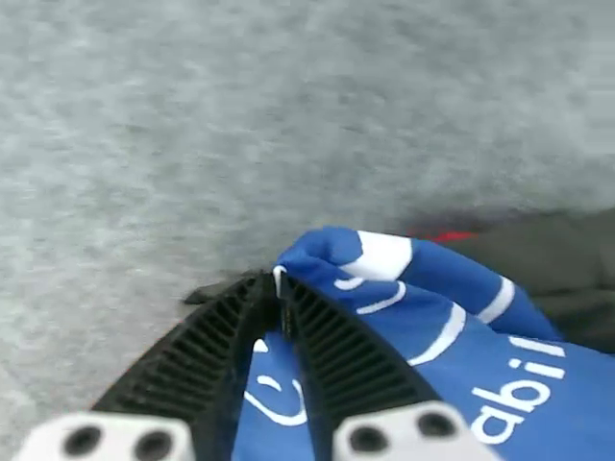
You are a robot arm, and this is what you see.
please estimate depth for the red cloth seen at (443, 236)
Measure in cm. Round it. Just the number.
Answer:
17
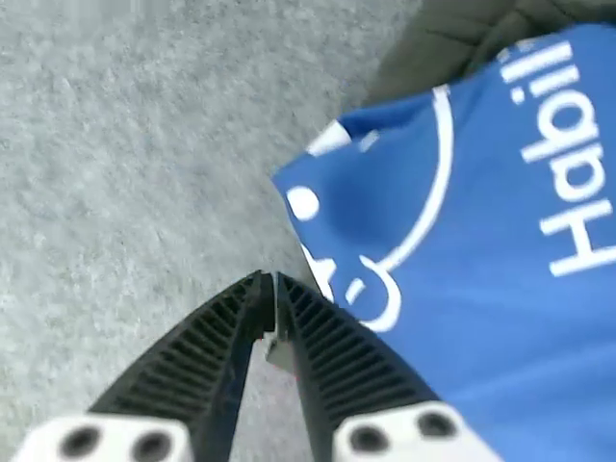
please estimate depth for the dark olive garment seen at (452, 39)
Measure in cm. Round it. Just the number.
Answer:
14
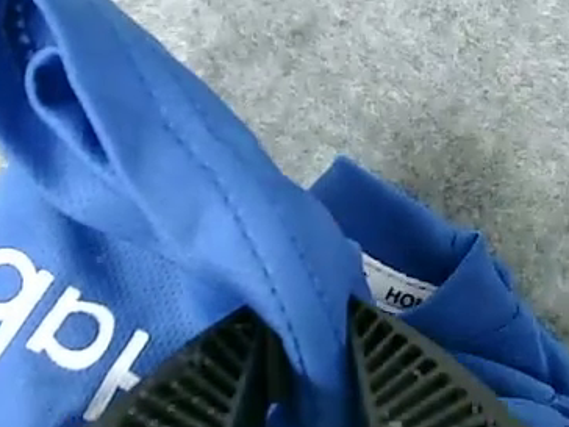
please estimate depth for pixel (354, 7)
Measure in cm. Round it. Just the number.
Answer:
23
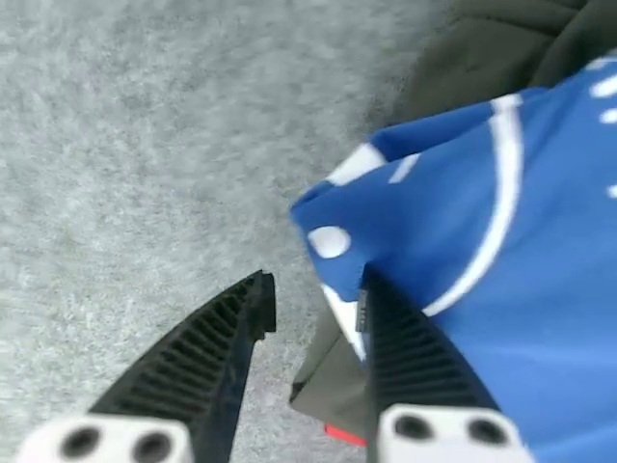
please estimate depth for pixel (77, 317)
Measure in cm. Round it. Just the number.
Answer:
19
